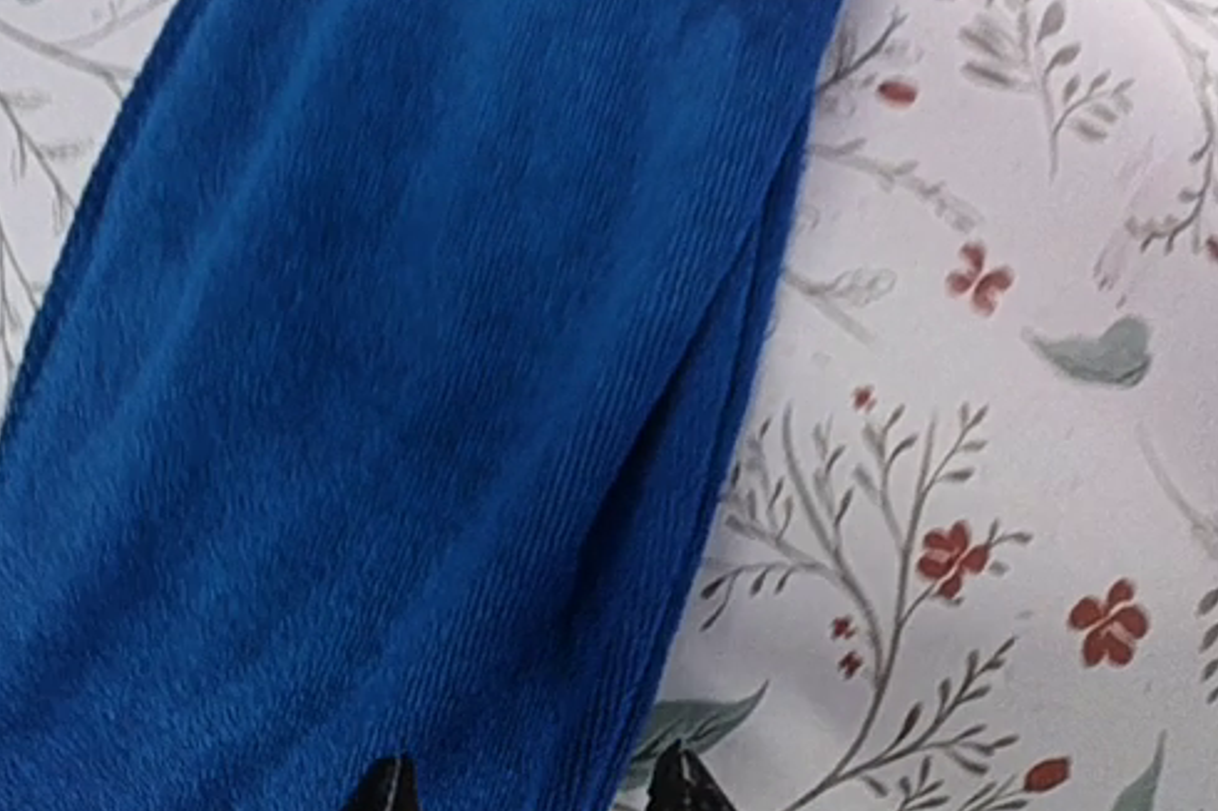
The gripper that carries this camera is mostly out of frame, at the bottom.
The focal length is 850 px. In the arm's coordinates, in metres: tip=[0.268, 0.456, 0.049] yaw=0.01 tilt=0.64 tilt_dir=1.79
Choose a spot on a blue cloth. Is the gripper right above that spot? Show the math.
Blue cloth: at (381, 391)
Spot straight below the gripper: (569, 714)
Offset right in the image ≈ -0.030 m
Offset up in the image ≈ 0.055 m
Image right, in the arm's axes = (cos(yaw), sin(yaw)) = (cos(0.01), sin(0.01)) = (1.000, 0.010)
Image up, in the arm's axes = (-sin(yaw), cos(yaw)) = (-0.010, 1.000)
Move = offset right × image right + offset up × image up = -0.030 × (1.000, 0.010) + 0.055 × (-0.010, 1.000) = (-0.031, 0.055) m
Target = tip + move = (0.268, 0.456) + (-0.031, 0.055) = (0.237, 0.511) m
Length of the move = √((-0.031)² + 0.055²) = 0.063 m
Lined up (within 0.02 m)? 0.063 ≥ 0.02, so no
